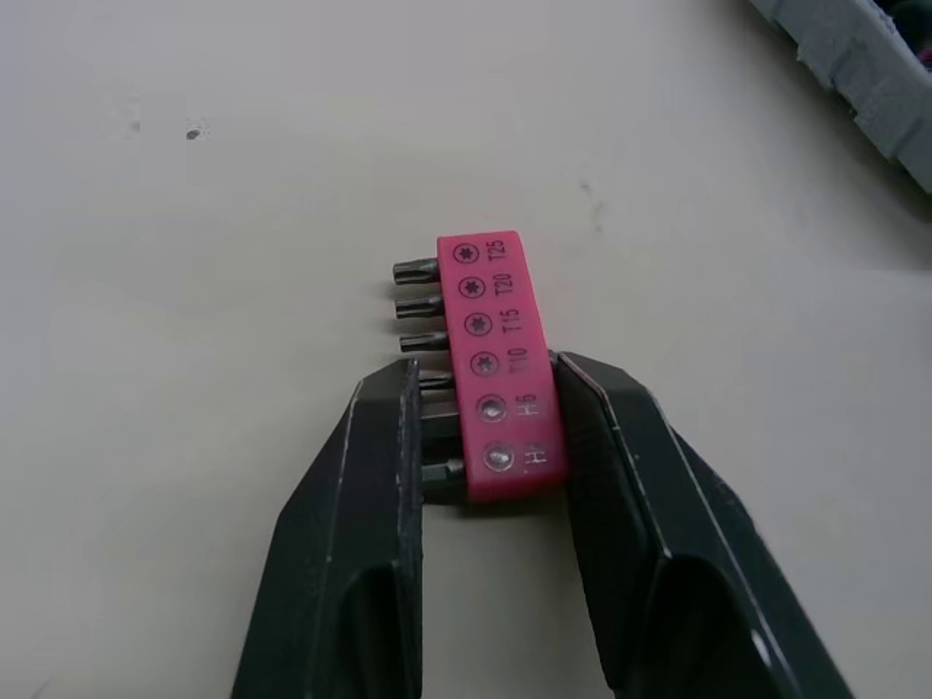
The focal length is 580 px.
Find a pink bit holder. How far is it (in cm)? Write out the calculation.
Position in the image: (488, 291)
Endpoints: (452, 370), (549, 358)
Size in pixels = sqrt((549 - 452)^2 + (370 - 358)^2) = 98 px
Physical size ≈ 1.6 cm
Distance from the camera = focal length * physical size / size in pixels = 580 * 1.6 / 98 = 9.5 cm
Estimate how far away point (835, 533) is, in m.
0.089
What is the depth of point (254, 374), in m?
0.101
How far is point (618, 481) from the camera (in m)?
0.066
